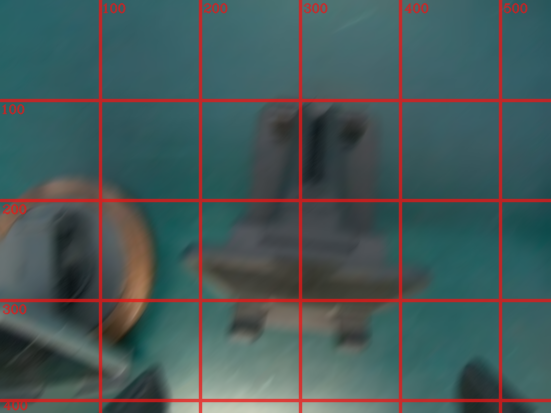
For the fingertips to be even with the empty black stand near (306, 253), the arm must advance 0.011 m.
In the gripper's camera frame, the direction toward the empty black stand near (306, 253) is up.
